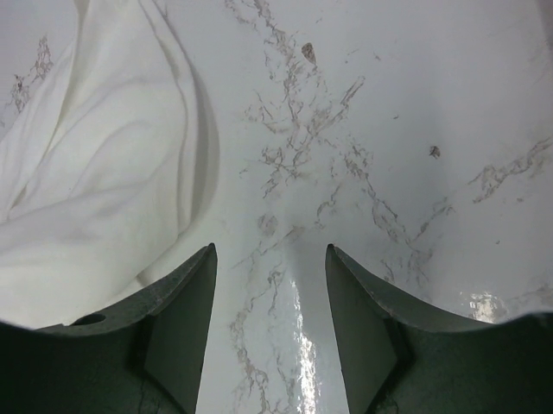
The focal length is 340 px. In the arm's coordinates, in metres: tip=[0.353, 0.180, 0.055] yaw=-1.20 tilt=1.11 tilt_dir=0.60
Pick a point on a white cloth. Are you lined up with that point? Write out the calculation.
White cloth: pixel (98, 151)
Going straight down, the gripper lands at: (303, 258)
Offset right in the picture ≈ -0.165 m
Offset up in the picture ≈ 0.088 m
Picture right, in the arm's axes = (cos(yaw), sin(yaw)) = (cos(-1.20), sin(-1.20)) = (0.362, -0.932)
Picture up, in the arm's axes = (-sin(yaw), cos(yaw)) = (0.932, 0.362)
Move = offset right × picture right + offset up × picture up = -0.165 × (0.362, -0.932) + 0.088 × (0.932, 0.362) = (0.022, 0.186) m
Goal = tip + move = (0.353, 0.180) + (0.022, 0.186) = (0.375, 0.366) m
Distance to move = √(0.022² + 0.186²) = 0.187 m
Lined up (within 0.02 m)? 0.187 ≥ 0.02, so no
